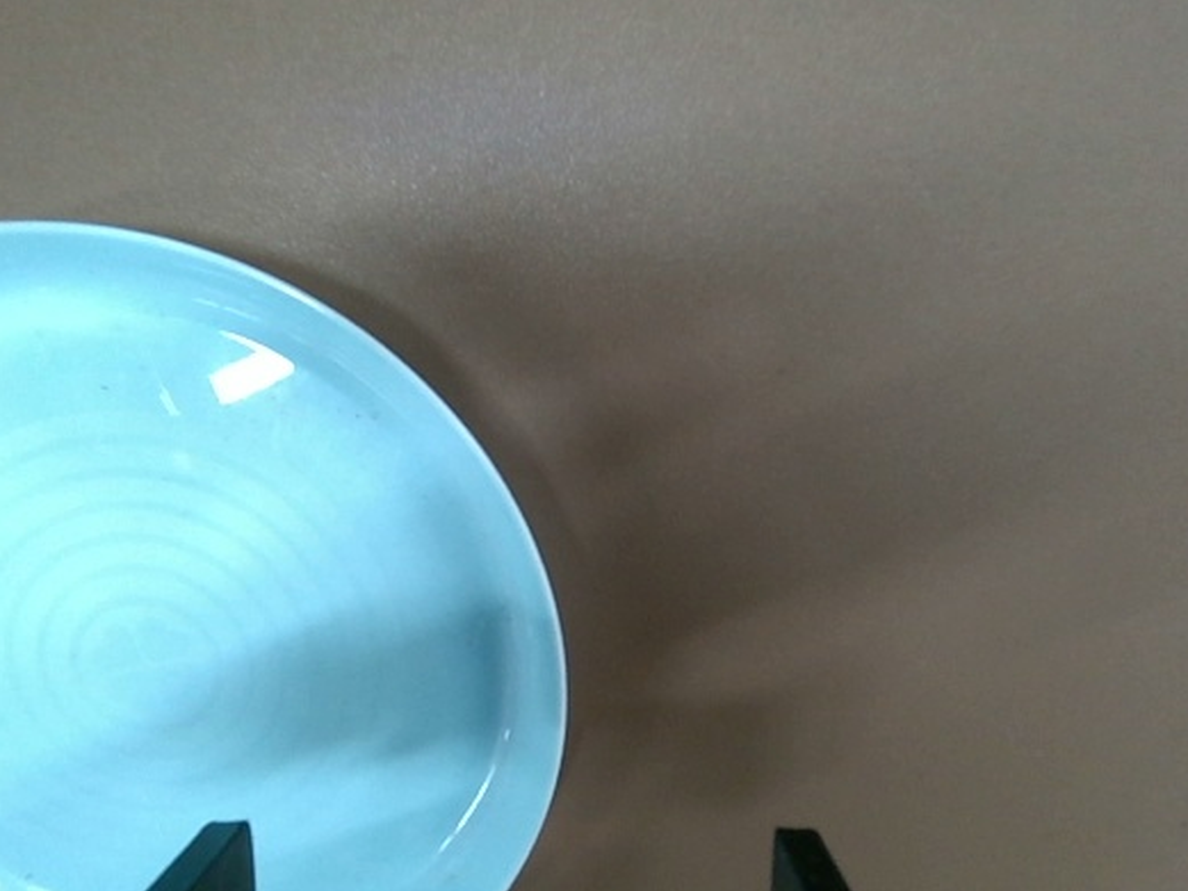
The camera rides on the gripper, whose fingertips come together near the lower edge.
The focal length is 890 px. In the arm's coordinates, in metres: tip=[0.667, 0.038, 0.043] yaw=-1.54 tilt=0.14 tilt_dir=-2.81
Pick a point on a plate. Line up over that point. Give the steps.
Plate: pixel (188, 566)
Going straight down, the gripper lands at: (524, 754)
Offset right in the picture ≈ -0.072 m
Offset up in the picture ≈ 0.045 m
Picture right, in the arm's axes = (cos(yaw), sin(yaw)) = (cos(-1.54), sin(-1.54)) = (0.031, -1.000)
Picture up, in the arm's axes = (-sin(yaw), cos(yaw)) = (1.000, 0.031)
Move = offset right × picture right + offset up × picture up = -0.072 × (0.031, -1.000) + 0.045 × (1.000, 0.031) = (0.043, 0.073) m
Goal = tip + move = (0.667, 0.038) + (0.043, 0.073) = (0.710, 0.111) m
Distance to move = √(0.043² + 0.073²) = 0.085 m
Already lined up (within 0.02 m)? 0.085 ≥ 0.02, so no
